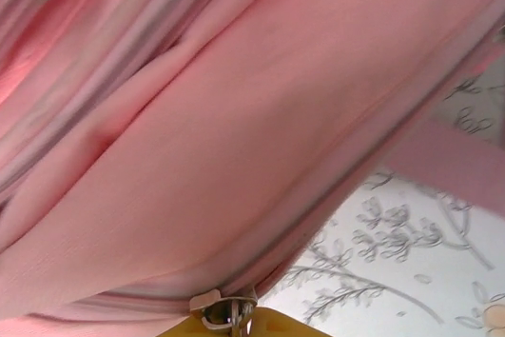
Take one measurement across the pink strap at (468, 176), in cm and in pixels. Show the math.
Physical size ~ 2.6 cm
Opposite edges: (460, 197), (483, 142)
Size in the image = sqrt((483 - 460)**2 + (197 - 142)**2) = 60 px
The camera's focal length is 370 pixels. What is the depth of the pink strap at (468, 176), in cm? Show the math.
Depth = focal length * physical size / size in the image = 370 * 2.6 / 60 = 16.0 cm
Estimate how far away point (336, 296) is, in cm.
18.2
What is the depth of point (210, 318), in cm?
8.5
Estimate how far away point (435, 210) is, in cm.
16.9
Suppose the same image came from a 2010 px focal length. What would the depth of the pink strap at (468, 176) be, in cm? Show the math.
Depth = focal length * physical size / size in the image = 2010 * 2.6 / 60 = 87.1 cm
